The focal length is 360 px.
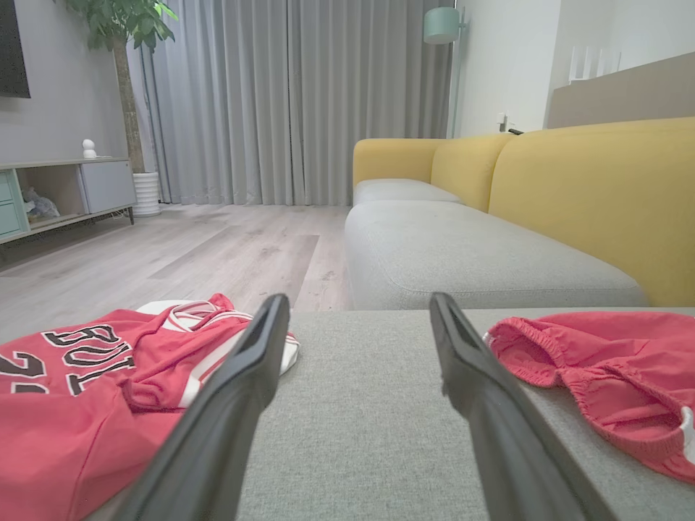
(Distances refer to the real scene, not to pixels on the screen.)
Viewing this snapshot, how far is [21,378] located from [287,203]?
3566 mm

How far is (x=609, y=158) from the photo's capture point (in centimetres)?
89.7

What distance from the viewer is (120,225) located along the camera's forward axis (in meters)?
2.727

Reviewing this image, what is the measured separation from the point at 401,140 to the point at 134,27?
2156mm

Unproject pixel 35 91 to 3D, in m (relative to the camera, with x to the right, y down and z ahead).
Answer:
(-1.976, -1.075, 2.242)

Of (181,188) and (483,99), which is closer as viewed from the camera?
(483,99)

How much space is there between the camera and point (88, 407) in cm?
21.5

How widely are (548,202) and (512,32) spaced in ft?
5.109

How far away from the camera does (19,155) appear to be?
6.972 feet

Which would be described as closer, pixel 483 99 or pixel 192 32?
pixel 483 99

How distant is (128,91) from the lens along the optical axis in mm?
2849

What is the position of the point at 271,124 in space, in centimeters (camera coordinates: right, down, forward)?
(-74.4, -134.7, 356.5)

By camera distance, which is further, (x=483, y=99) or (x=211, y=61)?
(x=211, y=61)

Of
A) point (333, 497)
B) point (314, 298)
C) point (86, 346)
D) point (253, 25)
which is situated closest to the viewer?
point (333, 497)

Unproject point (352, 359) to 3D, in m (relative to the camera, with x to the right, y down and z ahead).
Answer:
(0.006, 0.100, 0.353)

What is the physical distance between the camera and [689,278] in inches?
25.84

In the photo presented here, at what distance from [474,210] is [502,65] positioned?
4.808 feet

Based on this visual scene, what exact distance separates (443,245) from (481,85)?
2357 mm

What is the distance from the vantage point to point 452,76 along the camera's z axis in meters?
3.413

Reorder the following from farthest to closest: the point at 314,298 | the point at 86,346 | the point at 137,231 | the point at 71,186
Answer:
the point at 137,231
the point at 71,186
the point at 314,298
the point at 86,346

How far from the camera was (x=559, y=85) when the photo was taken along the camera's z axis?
1715 mm

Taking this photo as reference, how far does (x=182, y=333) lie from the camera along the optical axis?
376 mm

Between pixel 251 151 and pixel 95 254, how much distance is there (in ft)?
6.510
